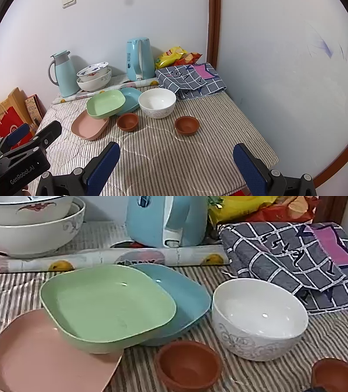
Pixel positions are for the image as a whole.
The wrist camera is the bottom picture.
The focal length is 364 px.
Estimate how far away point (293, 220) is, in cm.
61.2
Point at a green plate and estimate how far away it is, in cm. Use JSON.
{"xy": [108, 310], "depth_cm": 43.3}
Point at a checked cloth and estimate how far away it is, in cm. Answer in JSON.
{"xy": [299, 257], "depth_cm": 56.4}
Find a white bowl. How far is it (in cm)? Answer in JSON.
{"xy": [259, 319], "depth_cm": 45.5}
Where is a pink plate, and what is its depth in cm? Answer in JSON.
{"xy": [49, 366], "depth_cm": 38.5}
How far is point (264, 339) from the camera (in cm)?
37.1
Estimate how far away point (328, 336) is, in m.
0.473
